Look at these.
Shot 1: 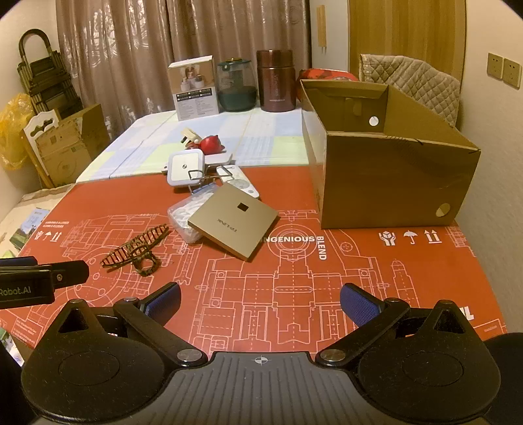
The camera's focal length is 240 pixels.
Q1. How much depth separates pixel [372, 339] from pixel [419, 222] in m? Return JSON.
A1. {"estimate_m": 0.225}

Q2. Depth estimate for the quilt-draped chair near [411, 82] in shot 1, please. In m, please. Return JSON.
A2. {"estimate_m": 0.594}

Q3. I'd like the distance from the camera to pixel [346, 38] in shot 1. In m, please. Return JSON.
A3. {"estimate_m": 0.596}

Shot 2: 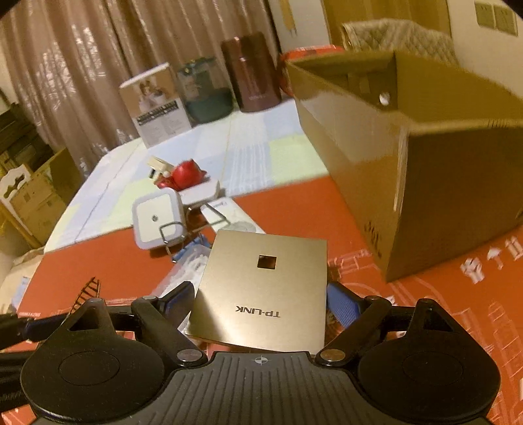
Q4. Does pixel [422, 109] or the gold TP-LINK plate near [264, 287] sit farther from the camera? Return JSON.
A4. {"estimate": "pixel [422, 109]"}

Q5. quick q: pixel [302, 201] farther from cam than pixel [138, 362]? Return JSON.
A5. {"estimate": true}

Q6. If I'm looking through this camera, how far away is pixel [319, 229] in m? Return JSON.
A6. {"estimate_m": 0.241}

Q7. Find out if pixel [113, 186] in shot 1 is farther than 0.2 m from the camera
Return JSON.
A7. {"estimate": true}

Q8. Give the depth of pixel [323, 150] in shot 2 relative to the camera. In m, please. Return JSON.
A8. {"estimate_m": 0.288}

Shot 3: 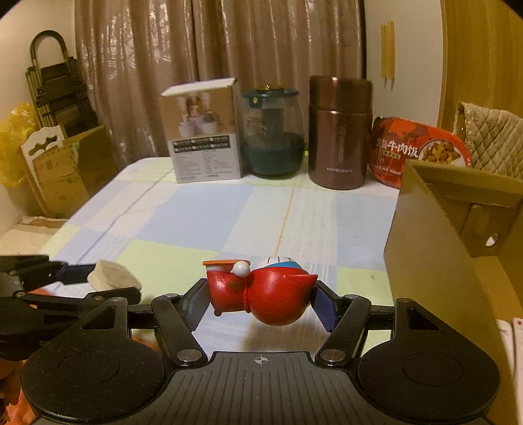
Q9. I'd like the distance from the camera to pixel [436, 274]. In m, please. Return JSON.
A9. {"estimate_m": 0.135}

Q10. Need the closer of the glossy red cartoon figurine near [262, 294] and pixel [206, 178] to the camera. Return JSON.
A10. {"estimate": "glossy red cartoon figurine near [262, 294]"}

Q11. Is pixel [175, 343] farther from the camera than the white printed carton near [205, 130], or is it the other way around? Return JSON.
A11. {"estimate": "white printed carton near [205, 130]"}

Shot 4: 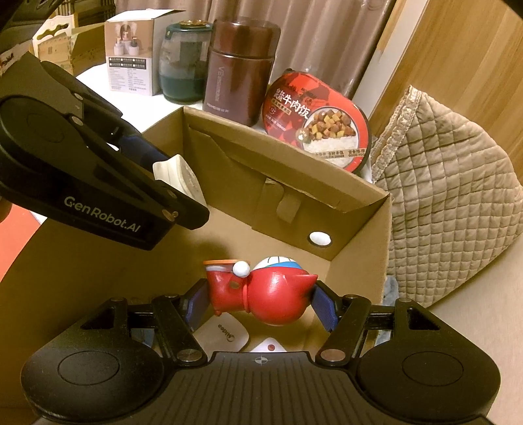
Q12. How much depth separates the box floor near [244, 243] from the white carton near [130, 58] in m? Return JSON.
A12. {"estimate_m": 0.075}

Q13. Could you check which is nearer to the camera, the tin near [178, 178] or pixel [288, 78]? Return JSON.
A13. {"estimate": "tin near [178, 178]"}

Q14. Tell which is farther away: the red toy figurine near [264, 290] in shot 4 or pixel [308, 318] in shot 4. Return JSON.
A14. {"estimate": "pixel [308, 318] in shot 4"}

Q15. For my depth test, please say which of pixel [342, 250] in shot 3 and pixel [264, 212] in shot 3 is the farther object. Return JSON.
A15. {"estimate": "pixel [264, 212] in shot 3"}

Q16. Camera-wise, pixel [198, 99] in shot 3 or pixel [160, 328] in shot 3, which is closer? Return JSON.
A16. {"estimate": "pixel [160, 328] in shot 3"}

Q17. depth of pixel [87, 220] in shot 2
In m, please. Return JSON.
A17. {"estimate_m": 0.390}

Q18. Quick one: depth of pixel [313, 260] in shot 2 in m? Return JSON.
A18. {"estimate_m": 0.140}

